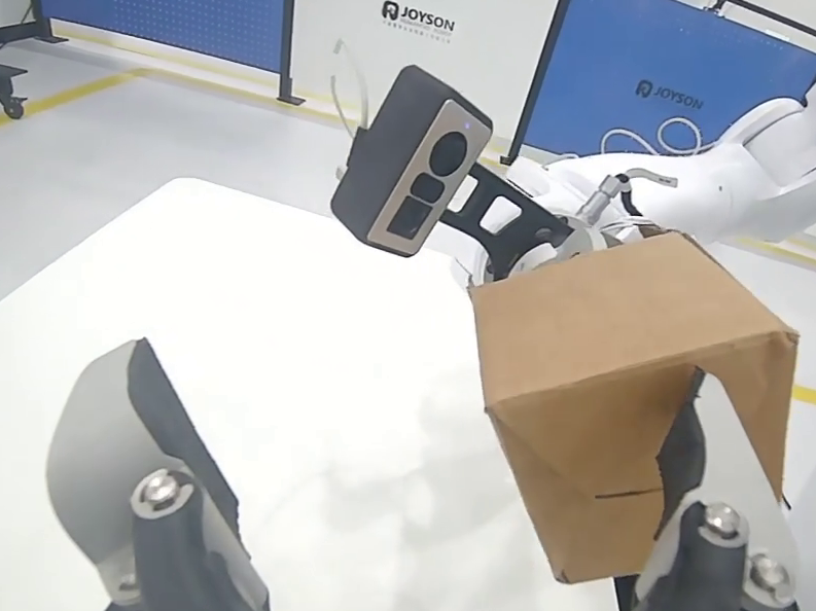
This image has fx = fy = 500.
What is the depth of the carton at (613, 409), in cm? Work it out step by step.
Actual span ≈ 8.5 cm
Edge pixels: (501, 448), (798, 346)
Span in the image = √((798 − 501)² + (448 − 346)²) = 314 px
Distance from the camera = focal length × actual span ÷ span in the image = 500 × 8.5 ÷ 314 = 13.5 cm
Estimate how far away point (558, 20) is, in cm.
254.3
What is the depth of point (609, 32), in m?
2.554
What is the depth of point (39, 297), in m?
0.458
